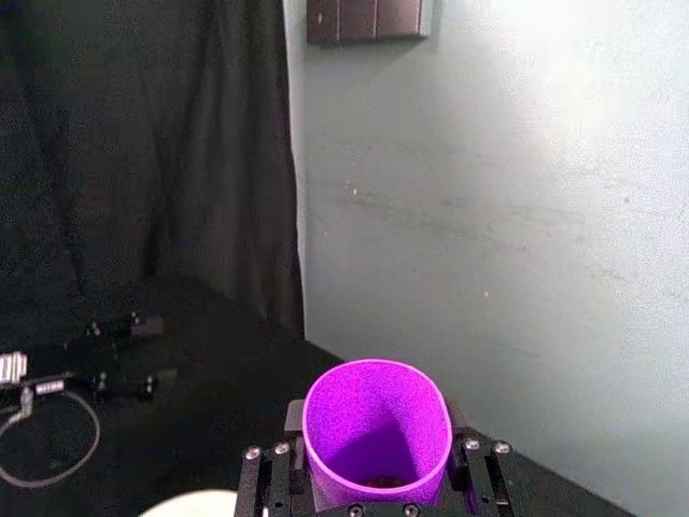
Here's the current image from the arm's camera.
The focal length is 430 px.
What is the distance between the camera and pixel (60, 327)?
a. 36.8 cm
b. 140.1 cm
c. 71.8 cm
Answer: c.
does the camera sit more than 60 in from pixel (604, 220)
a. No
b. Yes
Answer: a.
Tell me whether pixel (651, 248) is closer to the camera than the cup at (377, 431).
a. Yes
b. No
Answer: b.
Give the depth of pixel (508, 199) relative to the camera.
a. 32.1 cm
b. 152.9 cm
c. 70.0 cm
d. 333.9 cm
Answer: c.
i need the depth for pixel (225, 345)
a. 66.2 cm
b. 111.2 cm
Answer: a.
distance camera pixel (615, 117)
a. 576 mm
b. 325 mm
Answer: a.
